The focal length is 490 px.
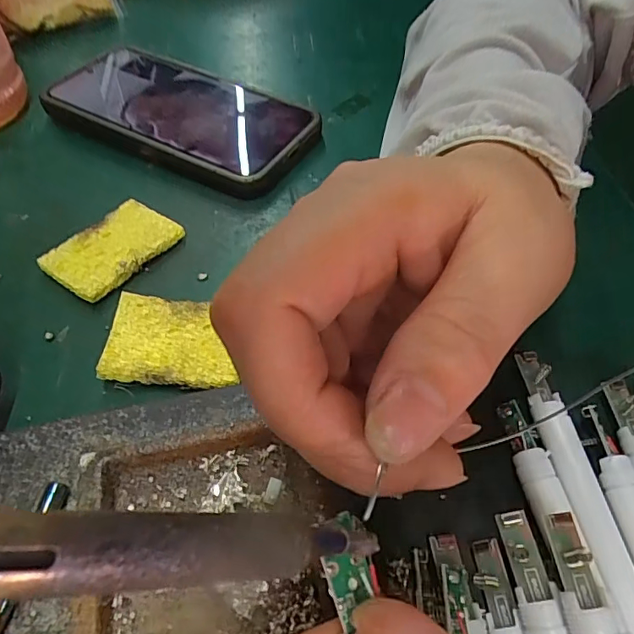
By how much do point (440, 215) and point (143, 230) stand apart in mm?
166

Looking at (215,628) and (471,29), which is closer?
(215,628)

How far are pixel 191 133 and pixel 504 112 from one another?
17.3cm

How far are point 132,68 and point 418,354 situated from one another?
298 millimetres

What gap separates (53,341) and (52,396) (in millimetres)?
26

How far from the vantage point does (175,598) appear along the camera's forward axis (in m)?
0.14

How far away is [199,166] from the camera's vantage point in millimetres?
255

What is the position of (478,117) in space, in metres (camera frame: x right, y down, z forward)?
(0.053, -0.065, 0.160)

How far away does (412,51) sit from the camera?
286 millimetres

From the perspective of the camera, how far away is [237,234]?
238 millimetres

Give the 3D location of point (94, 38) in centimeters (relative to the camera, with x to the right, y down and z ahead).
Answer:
(-17.1, -21.3, 37.6)

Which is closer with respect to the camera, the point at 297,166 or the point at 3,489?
the point at 3,489

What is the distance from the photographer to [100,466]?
0.514 ft

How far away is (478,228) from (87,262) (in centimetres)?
17.6

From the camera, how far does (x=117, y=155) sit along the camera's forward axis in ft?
0.91

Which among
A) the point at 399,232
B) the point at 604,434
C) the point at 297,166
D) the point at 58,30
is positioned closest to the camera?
the point at 399,232

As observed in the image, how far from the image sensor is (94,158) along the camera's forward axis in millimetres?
278

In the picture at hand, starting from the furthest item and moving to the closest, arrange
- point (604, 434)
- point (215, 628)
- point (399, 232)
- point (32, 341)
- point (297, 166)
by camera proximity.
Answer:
point (297, 166)
point (32, 341)
point (604, 434)
point (215, 628)
point (399, 232)

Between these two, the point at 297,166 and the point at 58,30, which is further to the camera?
the point at 58,30

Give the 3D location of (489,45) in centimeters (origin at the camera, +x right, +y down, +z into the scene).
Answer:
(7.2, -11.3, 20.5)

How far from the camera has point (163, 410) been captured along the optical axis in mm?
171

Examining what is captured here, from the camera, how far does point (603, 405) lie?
0.17 metres

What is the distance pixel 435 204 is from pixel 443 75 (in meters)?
0.13
